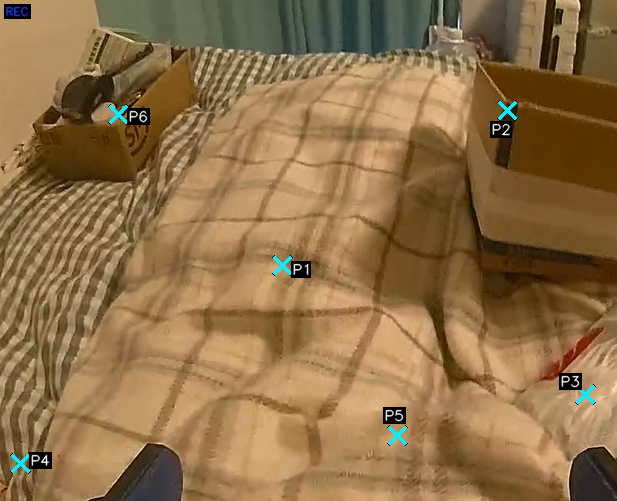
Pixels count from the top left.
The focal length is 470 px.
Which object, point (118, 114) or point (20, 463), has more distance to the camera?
point (118, 114)
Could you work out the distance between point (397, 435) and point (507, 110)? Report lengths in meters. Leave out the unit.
0.184
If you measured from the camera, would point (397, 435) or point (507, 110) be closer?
point (397, 435)
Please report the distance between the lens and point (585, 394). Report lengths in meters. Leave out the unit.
0.200
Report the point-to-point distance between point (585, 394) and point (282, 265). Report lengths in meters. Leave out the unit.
0.189
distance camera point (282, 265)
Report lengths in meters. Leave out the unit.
0.290
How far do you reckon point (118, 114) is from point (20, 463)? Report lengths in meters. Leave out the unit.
0.408
